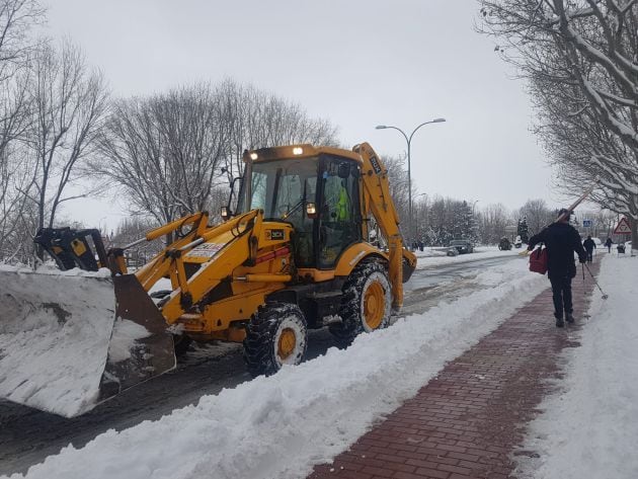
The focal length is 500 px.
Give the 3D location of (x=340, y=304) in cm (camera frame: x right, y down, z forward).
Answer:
(30, 91, 701)

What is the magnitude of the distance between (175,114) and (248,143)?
4026mm

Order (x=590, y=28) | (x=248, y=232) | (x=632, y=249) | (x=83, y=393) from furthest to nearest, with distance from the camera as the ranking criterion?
(x=632, y=249) > (x=590, y=28) > (x=248, y=232) > (x=83, y=393)

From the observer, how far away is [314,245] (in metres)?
6.67

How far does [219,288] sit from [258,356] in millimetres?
931

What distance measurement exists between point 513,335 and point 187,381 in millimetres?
4709

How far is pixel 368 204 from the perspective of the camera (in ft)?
26.3

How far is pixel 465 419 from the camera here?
14.0ft

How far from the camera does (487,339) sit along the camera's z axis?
7.18 meters

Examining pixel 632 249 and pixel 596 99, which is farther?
pixel 632 249

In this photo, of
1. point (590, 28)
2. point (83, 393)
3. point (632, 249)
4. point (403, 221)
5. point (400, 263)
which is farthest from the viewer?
point (403, 221)

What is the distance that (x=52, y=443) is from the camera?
416 centimetres

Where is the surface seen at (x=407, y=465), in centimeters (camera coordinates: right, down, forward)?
(62, 158, 350)

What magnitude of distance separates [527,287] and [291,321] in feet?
28.8

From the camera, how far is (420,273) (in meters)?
21.3

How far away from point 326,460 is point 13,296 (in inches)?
142

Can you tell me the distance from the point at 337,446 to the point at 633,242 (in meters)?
41.9

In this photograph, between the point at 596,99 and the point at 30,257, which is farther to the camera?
the point at 30,257

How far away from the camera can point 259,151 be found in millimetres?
7000

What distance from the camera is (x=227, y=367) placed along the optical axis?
248 inches

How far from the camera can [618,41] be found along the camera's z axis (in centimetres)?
905

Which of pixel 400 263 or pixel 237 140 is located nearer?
pixel 400 263

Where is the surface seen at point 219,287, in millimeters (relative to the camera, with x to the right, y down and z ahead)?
(-1138, 543, 5711)
